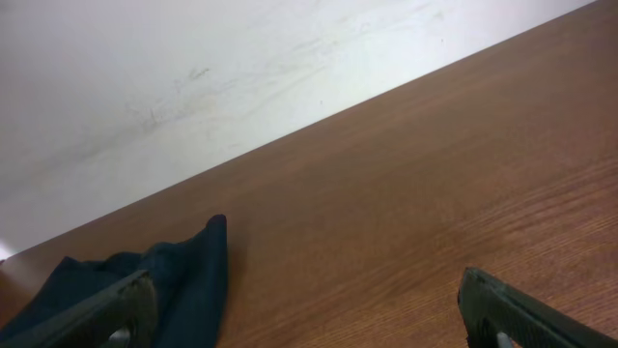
1. For the point at (474, 23) and the point at (493, 89), how much farther from the camera is the first? Use a full sentence.
Relative to the point at (493, 89), the point at (474, 23) is further back by 11.8 centimeters.
2. Is the point at (202, 246) less than 20 centimeters out from the lens? Answer yes or no.
No.
3. Relative to the camera, is the point at (594, 304) nearer than the point at (495, 238)? Answer yes or no.
Yes.
4. quick check: the point at (579, 236) or the point at (540, 189) closer to cam? Use a full sentence.
The point at (579, 236) and the point at (540, 189) differ in depth, and the closer of them is the point at (579, 236).
